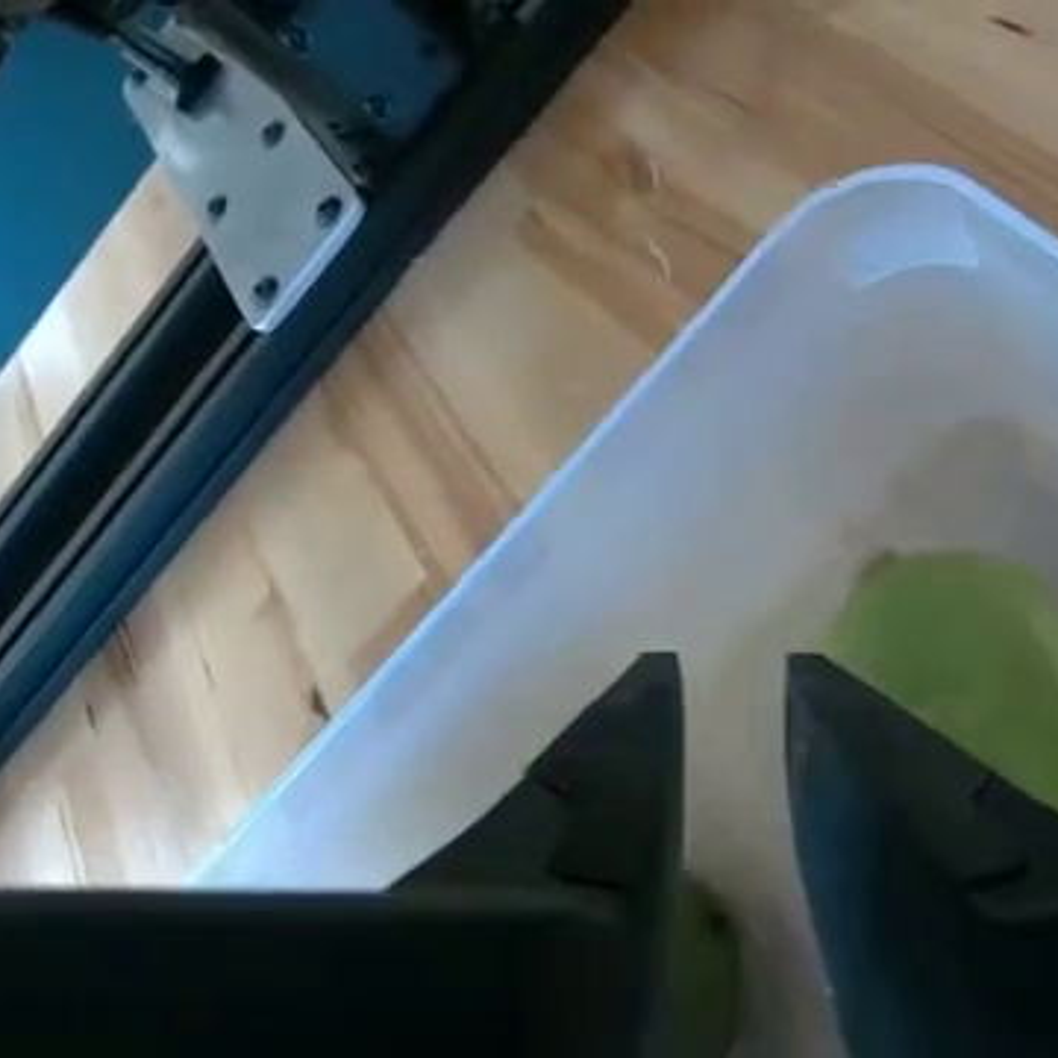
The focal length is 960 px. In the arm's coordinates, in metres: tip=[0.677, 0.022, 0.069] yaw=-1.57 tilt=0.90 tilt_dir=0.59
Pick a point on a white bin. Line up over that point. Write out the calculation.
White bin: pixel (944, 442)
Spot straight below the gripper: (946, 765)
Offset right in the picture ≈ 0.008 m
Offset up in the picture ≈ 0.057 m
Picture right, in the arm's axes = (cos(yaw), sin(yaw)) = (cos(-1.57), sin(-1.57)) = (0.001, -1.000)
Picture up, in the arm's axes = (-sin(yaw), cos(yaw)) = (1.000, 0.001)
Move = offset right × picture right + offset up × picture up = 0.008 × (0.001, -1.000) + 0.057 × (1.000, 0.001) = (0.057, -0.008) m
Target = tip + move = (0.677, 0.022) + (0.057, -0.008) = (0.734, 0.014) m
Distance to move = √(0.057² + (-0.008)²) = 0.058 m
Lined up before moving (within 0.02 m)? 0.058 ≥ 0.02, so no
